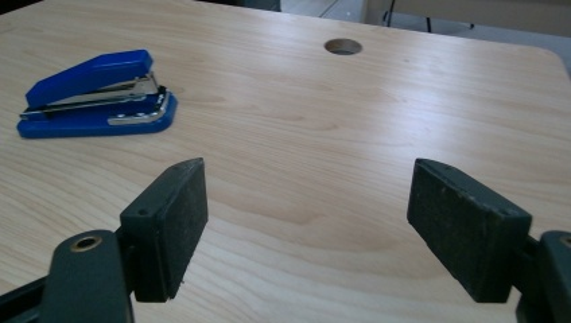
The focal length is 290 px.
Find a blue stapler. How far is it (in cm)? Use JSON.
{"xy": [104, 98], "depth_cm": 25.9}
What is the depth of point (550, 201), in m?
0.21
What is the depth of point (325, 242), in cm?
18.8
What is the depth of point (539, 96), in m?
0.29
